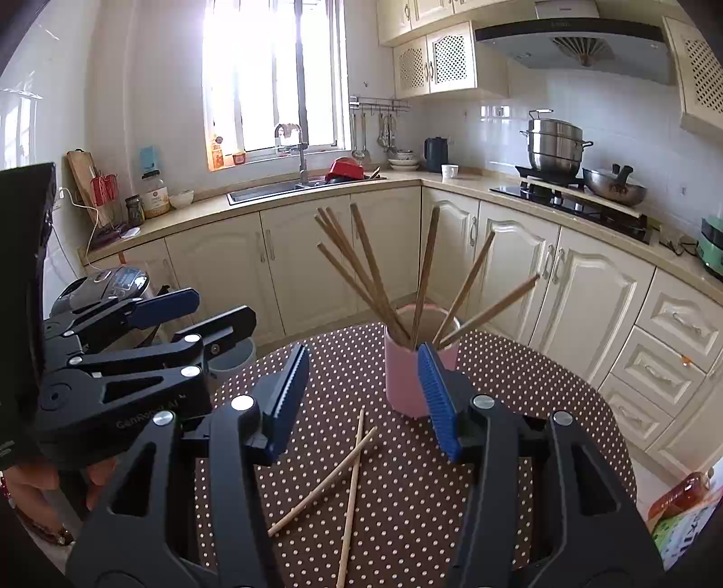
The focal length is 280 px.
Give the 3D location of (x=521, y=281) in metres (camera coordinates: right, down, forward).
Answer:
(0.682, 0.009, 1.065)

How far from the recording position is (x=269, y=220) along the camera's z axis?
1.140 meters

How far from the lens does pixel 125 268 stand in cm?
58.4

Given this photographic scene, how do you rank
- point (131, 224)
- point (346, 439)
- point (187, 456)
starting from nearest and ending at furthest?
point (187, 456), point (346, 439), point (131, 224)

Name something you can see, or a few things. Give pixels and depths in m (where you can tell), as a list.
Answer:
- brown dotted cloth (523, 494): 0.187 m
- colourful package (684, 531)
- pink cup (402, 376): 0.280 m

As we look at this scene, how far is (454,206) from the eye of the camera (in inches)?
51.22

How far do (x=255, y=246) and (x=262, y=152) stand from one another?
0.794m

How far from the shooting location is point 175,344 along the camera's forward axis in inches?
3.96

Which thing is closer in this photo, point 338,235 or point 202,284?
point 338,235

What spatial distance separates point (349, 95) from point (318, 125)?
0.305 metres

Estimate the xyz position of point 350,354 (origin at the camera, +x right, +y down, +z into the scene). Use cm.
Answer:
(-1.9, 11.3, 41.1)

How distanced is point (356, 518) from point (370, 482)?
4.5 centimetres

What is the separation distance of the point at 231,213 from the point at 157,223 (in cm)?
41.6

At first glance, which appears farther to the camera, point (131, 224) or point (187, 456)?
point (131, 224)

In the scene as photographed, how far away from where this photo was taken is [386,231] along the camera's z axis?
1477 mm

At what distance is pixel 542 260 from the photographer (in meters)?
0.942

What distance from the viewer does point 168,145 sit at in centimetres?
116.6

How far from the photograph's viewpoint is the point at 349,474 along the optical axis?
24.1 centimetres
